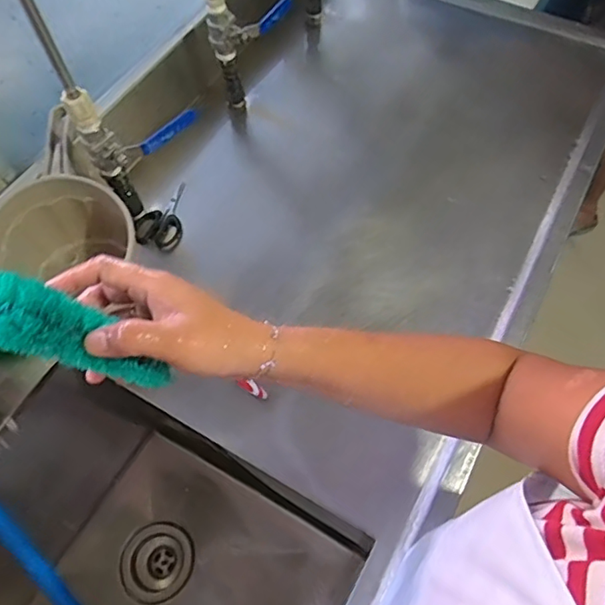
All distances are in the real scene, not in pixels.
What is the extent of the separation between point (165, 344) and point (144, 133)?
2.011 feet

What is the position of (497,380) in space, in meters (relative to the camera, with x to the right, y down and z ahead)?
(0.150, 0.060, 0.399)

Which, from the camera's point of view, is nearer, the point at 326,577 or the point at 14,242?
the point at 14,242

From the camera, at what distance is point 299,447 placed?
0.573 m

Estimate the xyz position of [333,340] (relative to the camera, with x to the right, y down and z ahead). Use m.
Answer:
(0.023, 0.028, 0.378)

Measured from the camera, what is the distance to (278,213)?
3.081 feet

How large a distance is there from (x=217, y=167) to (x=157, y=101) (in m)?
0.140

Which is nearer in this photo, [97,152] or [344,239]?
[97,152]

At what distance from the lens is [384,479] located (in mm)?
564

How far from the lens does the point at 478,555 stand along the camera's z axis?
0.304 m

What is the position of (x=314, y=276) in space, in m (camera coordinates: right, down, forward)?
(0.016, -0.034, 0.699)

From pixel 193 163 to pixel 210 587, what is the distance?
69.4cm

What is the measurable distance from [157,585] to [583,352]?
1.764m

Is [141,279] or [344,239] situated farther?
[344,239]

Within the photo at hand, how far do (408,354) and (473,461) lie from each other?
0.234m

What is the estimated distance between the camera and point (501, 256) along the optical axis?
71.9 centimetres

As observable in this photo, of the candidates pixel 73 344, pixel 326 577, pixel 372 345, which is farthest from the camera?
pixel 326 577

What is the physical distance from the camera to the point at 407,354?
0.399m

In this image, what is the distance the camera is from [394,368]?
0.396 meters

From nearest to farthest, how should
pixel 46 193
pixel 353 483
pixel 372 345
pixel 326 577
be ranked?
1. pixel 372 345
2. pixel 353 483
3. pixel 46 193
4. pixel 326 577

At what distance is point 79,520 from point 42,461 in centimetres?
11.1

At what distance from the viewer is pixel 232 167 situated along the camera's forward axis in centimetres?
91.0

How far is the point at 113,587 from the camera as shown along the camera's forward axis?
33.34 inches
